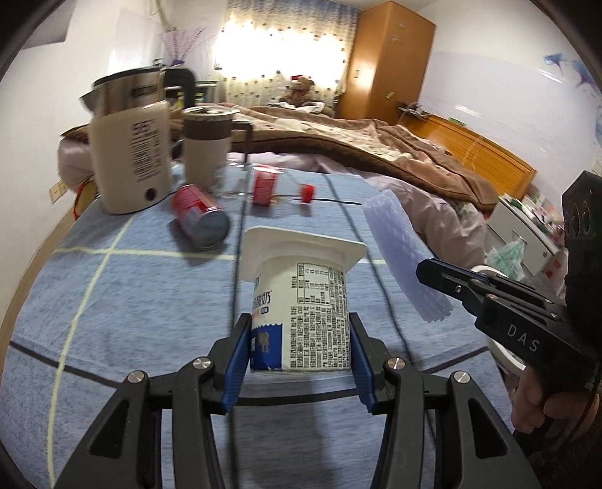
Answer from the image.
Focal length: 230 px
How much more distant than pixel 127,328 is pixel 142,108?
by 4.9 centimeters
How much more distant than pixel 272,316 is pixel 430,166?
by 80.0 centimeters
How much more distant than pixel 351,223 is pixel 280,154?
by 27.9 centimeters
